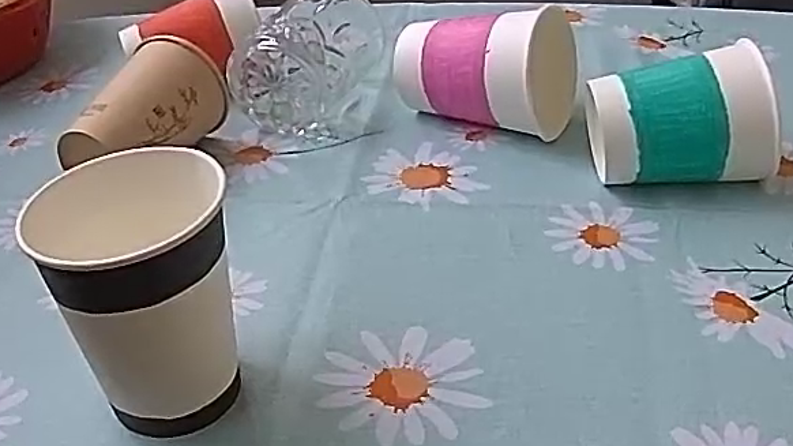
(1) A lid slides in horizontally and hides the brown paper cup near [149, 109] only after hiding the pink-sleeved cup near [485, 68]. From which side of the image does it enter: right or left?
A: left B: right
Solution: B
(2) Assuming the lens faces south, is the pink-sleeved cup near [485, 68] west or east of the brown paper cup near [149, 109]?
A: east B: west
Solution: B
